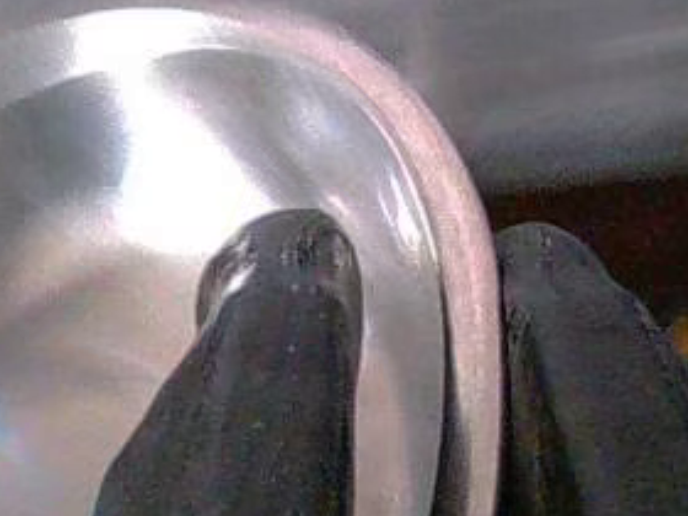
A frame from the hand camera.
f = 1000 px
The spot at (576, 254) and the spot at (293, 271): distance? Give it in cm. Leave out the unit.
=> 2.5
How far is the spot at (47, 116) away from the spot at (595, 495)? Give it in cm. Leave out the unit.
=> 12.9
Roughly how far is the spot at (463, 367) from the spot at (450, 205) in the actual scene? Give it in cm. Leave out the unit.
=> 2.1
